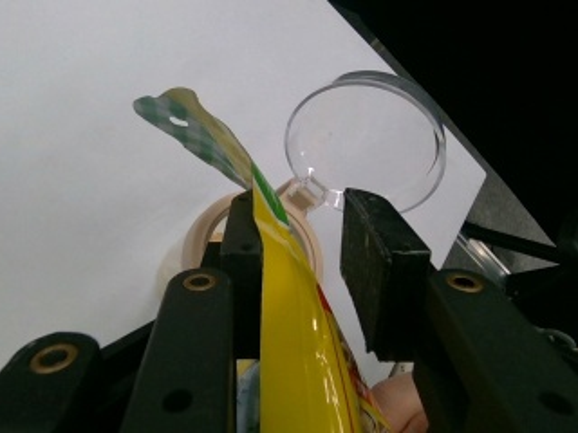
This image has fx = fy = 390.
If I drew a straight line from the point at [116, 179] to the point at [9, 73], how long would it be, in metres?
About 0.105 metres
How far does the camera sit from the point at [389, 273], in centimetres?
About 7.8 centimetres
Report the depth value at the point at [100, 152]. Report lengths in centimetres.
About 28.1 centimetres
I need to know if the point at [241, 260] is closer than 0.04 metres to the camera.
No
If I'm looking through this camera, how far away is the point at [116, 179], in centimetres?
About 28.1 centimetres
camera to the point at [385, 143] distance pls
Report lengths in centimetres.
About 19.8 centimetres
